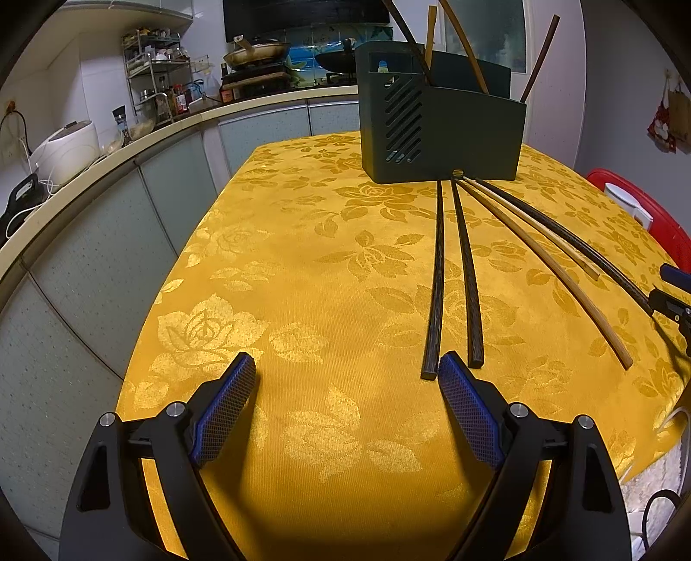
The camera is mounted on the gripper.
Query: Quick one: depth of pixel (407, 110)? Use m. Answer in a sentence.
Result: The estimated depth of pixel (407, 110) from the camera is 0.223m.
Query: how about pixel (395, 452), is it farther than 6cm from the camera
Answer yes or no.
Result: Yes
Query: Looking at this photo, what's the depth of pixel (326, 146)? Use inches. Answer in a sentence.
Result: In camera coordinates, pixel (326, 146) has a depth of 16.8in.
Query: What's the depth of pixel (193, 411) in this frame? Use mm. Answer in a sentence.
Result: Pixel (193, 411) is at a depth of 72mm.
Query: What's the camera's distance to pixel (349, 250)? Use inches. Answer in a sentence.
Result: Pixel (349, 250) is at a depth of 7.5in.
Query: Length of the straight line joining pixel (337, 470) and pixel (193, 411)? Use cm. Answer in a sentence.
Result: The distance separating pixel (337, 470) and pixel (193, 411) is roughly 5.9cm.
